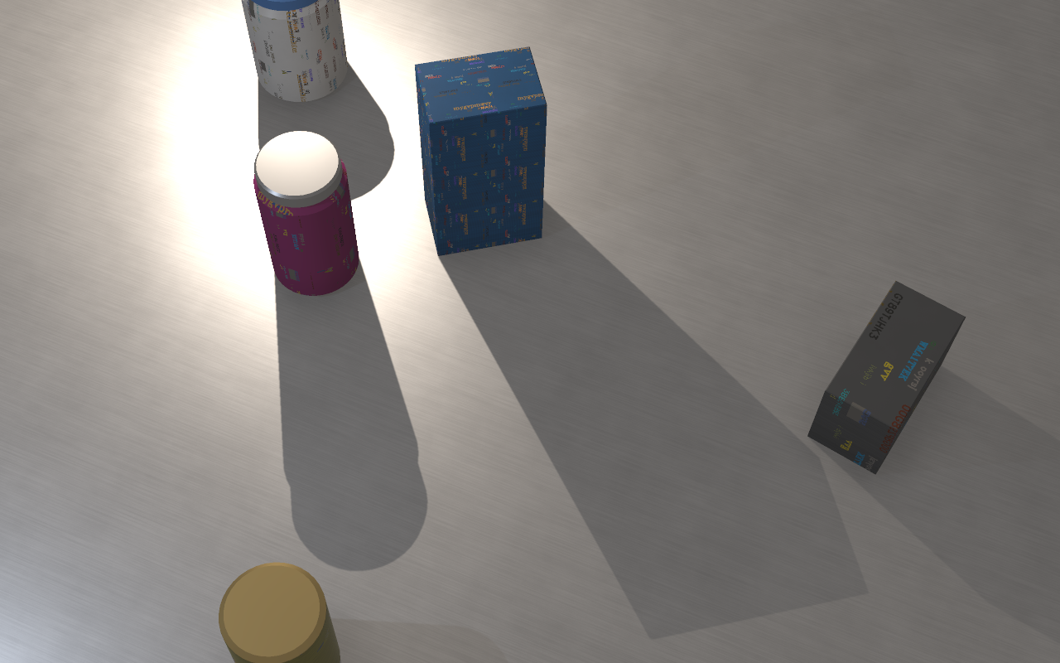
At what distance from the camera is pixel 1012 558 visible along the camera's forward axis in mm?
1138

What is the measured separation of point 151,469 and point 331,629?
239mm

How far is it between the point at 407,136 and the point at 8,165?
0.37 meters

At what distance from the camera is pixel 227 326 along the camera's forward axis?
124.0 centimetres

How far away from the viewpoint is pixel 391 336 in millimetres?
1237

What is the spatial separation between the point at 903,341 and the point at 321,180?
48.2cm

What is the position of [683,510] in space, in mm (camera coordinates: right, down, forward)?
(123, 143, 1156)

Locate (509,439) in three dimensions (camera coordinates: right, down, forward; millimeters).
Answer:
(-17, 89, 1187)

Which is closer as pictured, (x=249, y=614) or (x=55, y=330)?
(x=249, y=614)

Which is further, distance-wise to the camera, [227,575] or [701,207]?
[701,207]

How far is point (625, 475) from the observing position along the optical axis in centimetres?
117.1

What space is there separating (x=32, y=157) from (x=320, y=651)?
59.4cm

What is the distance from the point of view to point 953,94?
1392 millimetres

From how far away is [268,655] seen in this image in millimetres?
974

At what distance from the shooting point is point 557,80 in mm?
1392

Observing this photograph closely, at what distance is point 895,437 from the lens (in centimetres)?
115.0

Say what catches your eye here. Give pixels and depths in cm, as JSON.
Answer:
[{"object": "box", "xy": [482, 149], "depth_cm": 116.8}, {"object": "can", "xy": [277, 617], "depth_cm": 98.8}]

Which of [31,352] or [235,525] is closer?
[235,525]
